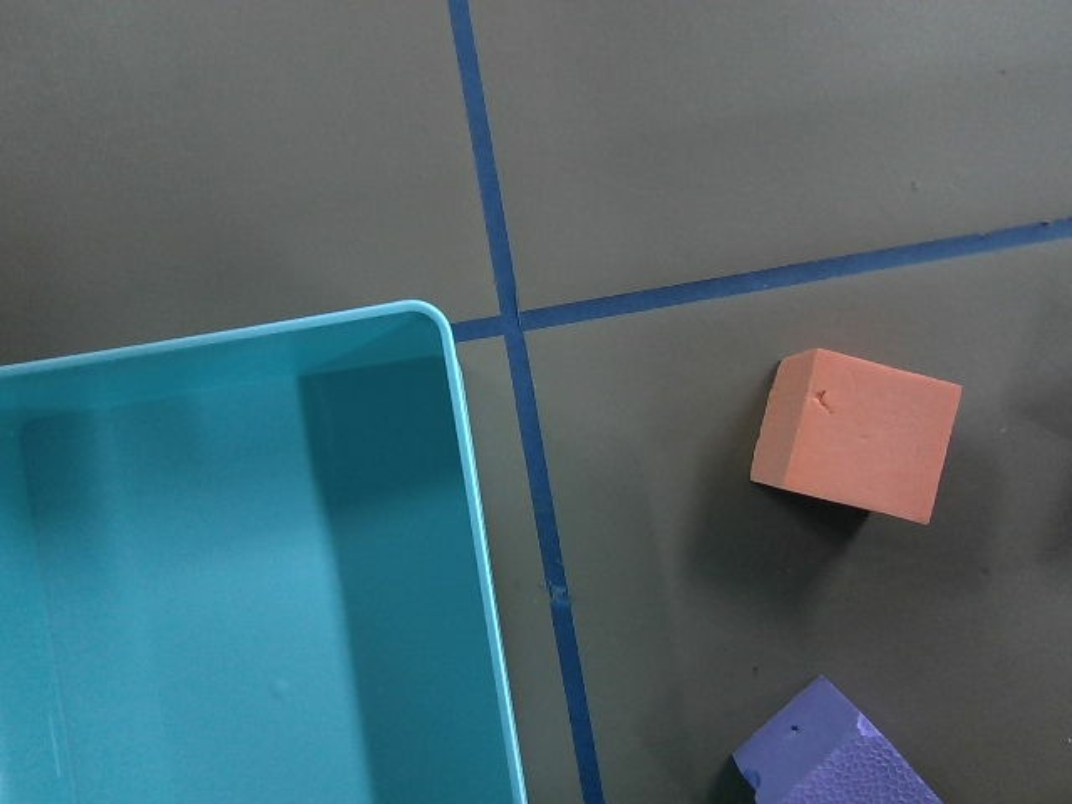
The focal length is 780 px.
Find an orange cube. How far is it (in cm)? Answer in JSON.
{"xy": [855, 434], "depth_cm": 32.2}
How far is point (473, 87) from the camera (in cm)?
38.4
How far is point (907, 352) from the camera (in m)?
0.380
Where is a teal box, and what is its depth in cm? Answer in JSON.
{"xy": [247, 603], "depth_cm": 38.1}
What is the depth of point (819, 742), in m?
0.333
